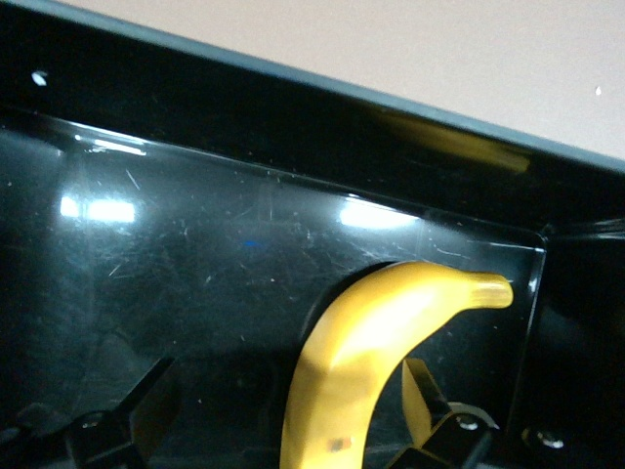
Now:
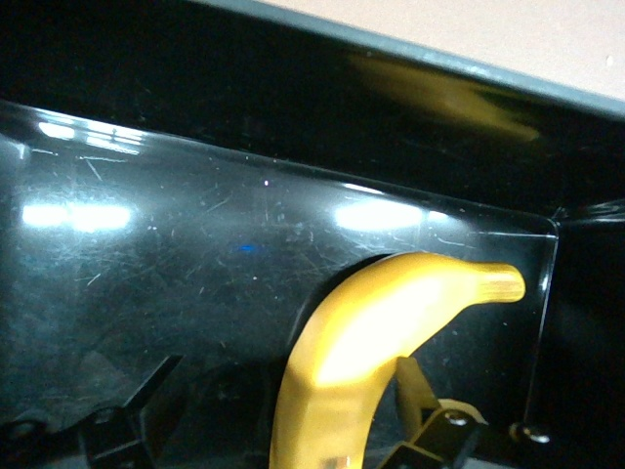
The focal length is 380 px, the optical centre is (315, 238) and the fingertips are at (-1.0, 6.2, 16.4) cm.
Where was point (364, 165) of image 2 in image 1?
[373, 183]
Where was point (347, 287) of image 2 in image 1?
[354, 292]
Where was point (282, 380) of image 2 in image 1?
[294, 373]
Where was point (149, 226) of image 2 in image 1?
[180, 231]
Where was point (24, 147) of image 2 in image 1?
[64, 156]
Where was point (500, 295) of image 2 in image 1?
[490, 302]
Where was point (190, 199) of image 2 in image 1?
[217, 208]
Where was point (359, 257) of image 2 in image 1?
[366, 263]
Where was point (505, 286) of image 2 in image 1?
[495, 294]
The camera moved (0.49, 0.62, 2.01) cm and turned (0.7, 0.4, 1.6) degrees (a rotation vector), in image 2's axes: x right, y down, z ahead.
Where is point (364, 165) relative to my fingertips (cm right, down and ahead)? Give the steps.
Match in image 1: (373, 183)
Lens distortion: small
Corrected for the turn = (373, 183) rotated by (-0.7, -0.4, -1.6) degrees = (369, 186)
Parallax in y = 186 - 165 = 21 px
Pixels from centre = 186 - 238 = -52 px
Depth = (focal length * move down - pixels from centre * move ahead) / parallax = (380 * 0.62 - (-52) * 2.01) / 21 = (235.6 - (-104.52)) / 21 = 340.12 / 21 = 16.2 cm
Right of the camera = (x - centre x) * depth / focal length = (364 - 315) * 16.2 / 380 = 2.1 cm
Down from the camera = (y - centre y) * depth / focal length = (165 - 238) * 16.2 / 380 = -3.1 cm
From the fingertips = (right, down, depth) - fingertips = (2.1, -3.1, 16.2) - (-1.0, 6.2, 16.4) = (3.1, -9.3, -0.2) cm
Would closing now pinch that exact spot? no
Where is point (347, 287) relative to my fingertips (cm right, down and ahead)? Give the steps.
Match in image 1: (354, 292)
Lens distortion: small
Corrected for the turn = (354, 292) rotated by (-0.7, -0.4, -1.6) degrees = (353, 296)
Parallax in y = 296 - 287 = 9 px, too small to triangulate
Estimated depth ~ 15.2 cm
Right of the camera = (x - centre x) * depth / focal length = (347 - 315) * 15.2 / 380 = 1.3 cm
Down from the camera = (y - centre y) * depth / focal length = (287 - 238) * 15.2 / 380 = 2.0 cm
From the fingertips = (right, down, depth) - fingertips = (1.3, 2.0, 15.2) - (-1.0, 6.2, 16.4) = (2.3, -4.2, -1.2) cm
Would closing now pinch that exact spot? no
